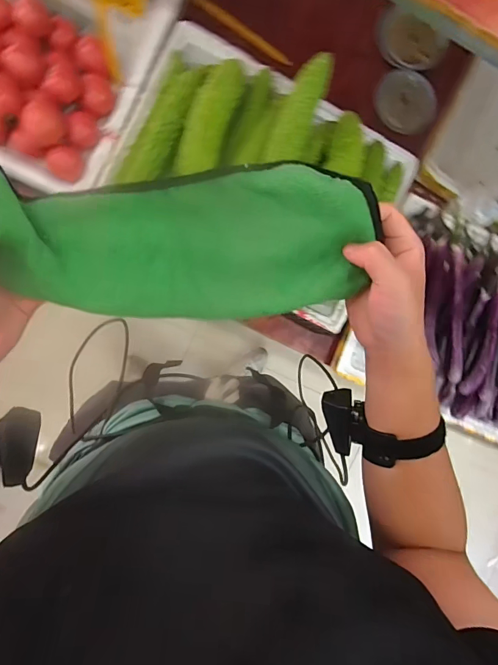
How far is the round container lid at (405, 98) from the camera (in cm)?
94.4
